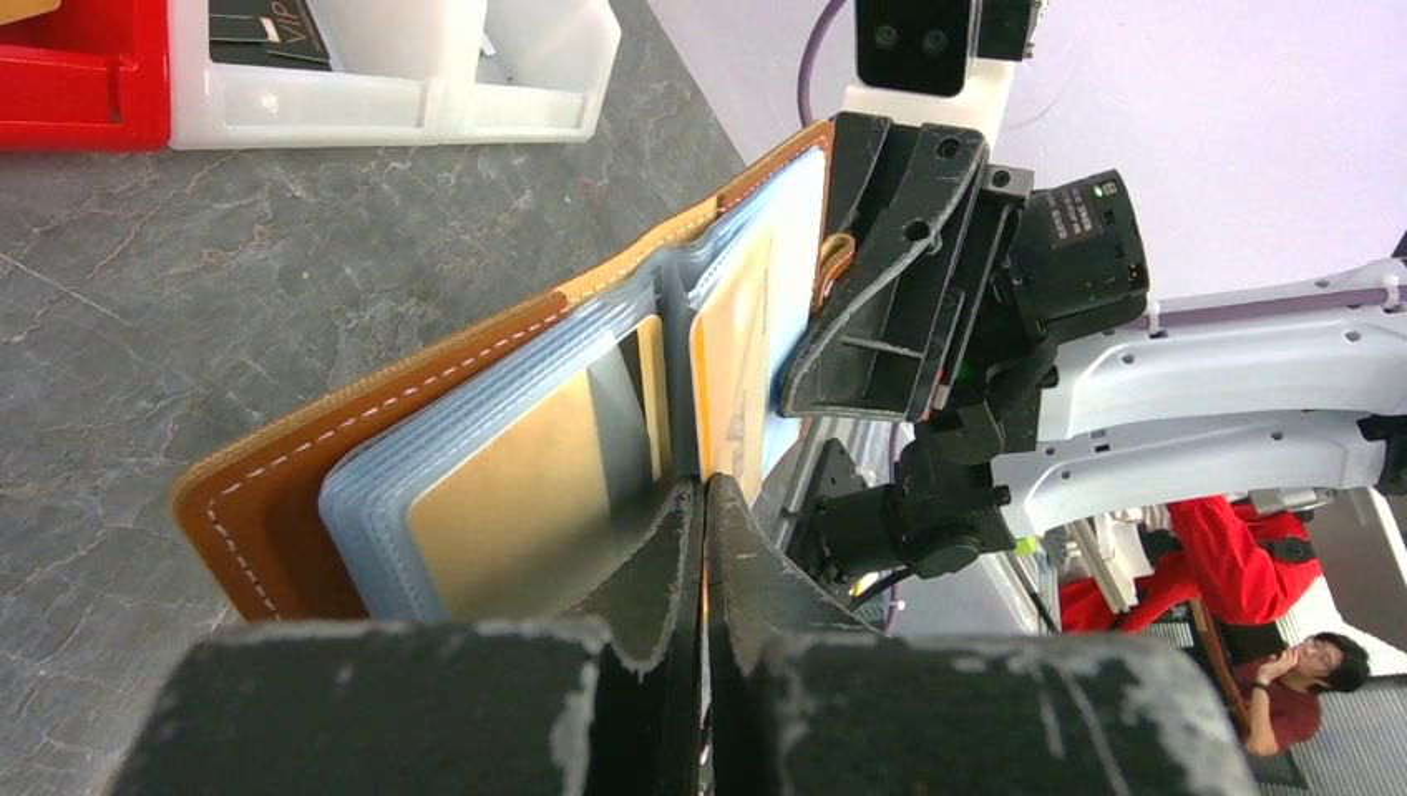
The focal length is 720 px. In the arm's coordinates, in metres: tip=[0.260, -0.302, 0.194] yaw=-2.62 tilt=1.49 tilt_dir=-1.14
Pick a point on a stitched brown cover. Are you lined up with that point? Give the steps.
Stitched brown cover: at (246, 493)
Spot straight below the gripper: (312, 641)
Error right in the image ~ -0.080 m
Error up in the image ~ -0.029 m (measured in the arm's xy plane; from this camera angle, the point appears above the landing spot)
Image right, in the arm's axes = (cos(yaw), sin(yaw)) = (cos(-2.62), sin(-2.62)) = (-0.867, -0.498)
Image up, in the arm's axes = (-sin(yaw), cos(yaw)) = (0.498, -0.867)
Move = error right * image right + error up * image up = -0.080 * (-0.867, -0.498) + (-0.029) * (0.498, -0.867) = (0.055, 0.065) m
Goal = tip + move = (0.260, -0.302) + (0.055, 0.065) = (0.315, -0.237) m
Length of the move = sqrt(0.055**2 + 0.065**2) = 0.085 m
Lined up (within 0.02 m)? 0.085 >= 0.02, so no
